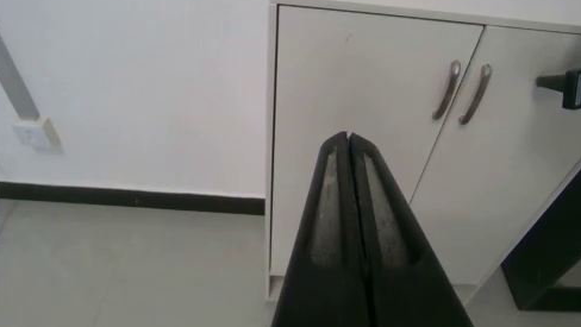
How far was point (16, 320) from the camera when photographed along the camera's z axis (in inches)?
38.88

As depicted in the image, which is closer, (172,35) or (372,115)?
(372,115)

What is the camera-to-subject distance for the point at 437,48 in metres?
0.488

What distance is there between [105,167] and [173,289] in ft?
1.268

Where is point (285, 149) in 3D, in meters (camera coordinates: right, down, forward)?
(-0.008, -0.023, 0.615)

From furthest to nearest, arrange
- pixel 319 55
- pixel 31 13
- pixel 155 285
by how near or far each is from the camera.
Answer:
pixel 155 285 → pixel 31 13 → pixel 319 55

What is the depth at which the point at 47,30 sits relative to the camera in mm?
823

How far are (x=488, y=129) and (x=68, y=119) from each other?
0.950 meters

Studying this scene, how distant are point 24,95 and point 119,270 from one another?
497mm

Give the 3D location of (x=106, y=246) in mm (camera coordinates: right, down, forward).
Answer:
(-517, 235, 1126)

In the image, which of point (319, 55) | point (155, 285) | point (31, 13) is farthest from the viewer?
point (155, 285)

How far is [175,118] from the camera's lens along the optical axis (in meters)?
0.973

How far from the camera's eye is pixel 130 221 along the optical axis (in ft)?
3.877

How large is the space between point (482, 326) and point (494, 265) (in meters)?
0.271

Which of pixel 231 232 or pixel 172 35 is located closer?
pixel 172 35

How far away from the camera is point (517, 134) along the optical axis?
23.30 inches

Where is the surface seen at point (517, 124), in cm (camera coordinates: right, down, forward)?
(35.1, -6.1, 57.6)

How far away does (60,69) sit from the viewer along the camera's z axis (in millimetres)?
889

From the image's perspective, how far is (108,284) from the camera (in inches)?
41.53

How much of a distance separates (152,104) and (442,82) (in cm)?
68.0

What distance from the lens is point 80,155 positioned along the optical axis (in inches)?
42.52

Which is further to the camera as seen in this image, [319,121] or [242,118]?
[242,118]

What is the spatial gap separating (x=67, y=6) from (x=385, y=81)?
0.652 metres
